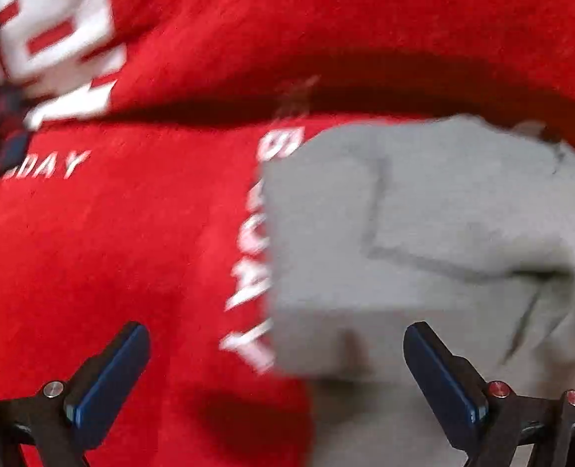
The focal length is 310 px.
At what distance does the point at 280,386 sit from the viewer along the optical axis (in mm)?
194

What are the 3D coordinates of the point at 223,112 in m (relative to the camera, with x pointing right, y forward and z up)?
(-0.064, 0.293, 0.124)

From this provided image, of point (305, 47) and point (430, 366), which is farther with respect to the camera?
point (305, 47)

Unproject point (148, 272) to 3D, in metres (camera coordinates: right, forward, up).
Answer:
(-0.108, 0.222, -0.031)

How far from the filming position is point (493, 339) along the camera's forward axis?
173 millimetres

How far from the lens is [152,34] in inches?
9.49

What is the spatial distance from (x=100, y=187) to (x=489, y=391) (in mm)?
313

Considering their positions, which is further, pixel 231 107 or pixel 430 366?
pixel 231 107

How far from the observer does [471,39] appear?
19.2 cm

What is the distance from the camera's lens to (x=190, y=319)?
0.690 feet

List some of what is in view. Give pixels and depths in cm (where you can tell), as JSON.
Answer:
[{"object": "grey garment", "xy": [448, 254]}, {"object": "red cloth", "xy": [125, 254], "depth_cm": 22.6}]

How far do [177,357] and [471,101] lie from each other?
1.150ft

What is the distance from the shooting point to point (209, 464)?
0.166m

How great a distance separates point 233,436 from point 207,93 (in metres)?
0.297

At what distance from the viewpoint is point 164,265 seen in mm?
225

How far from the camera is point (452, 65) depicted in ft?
0.722

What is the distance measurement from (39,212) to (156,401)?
0.220 m
